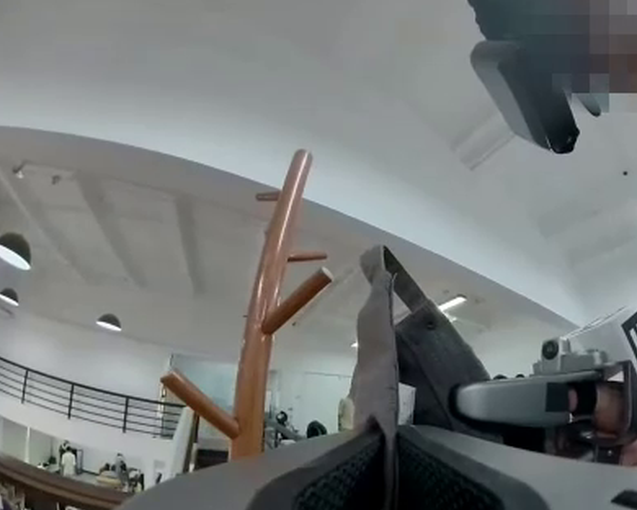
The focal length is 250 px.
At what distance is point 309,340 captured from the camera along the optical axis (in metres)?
6.448

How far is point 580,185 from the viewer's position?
171.8 cm

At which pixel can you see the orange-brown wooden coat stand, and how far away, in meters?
[271, 314], 0.262 meters

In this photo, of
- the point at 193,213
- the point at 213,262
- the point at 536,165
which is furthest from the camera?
the point at 213,262

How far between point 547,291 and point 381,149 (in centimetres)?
206.1

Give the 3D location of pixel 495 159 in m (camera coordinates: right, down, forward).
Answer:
(1.560, -0.981, 1.905)

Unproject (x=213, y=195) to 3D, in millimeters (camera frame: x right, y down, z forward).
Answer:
(-464, -266, 1124)

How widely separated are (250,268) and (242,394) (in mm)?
4815

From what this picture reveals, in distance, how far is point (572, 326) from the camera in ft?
5.844

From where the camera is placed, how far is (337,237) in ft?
4.136

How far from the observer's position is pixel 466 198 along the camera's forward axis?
172.6 cm

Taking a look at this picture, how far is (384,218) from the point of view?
48.06 inches

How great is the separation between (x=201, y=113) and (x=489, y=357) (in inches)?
203.14

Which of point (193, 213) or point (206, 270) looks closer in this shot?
point (193, 213)

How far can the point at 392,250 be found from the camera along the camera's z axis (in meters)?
1.248

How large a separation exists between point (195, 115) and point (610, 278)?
15.477ft

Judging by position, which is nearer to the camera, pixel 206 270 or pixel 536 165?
pixel 536 165

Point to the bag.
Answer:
[435,362]

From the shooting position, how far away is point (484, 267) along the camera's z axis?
1388mm
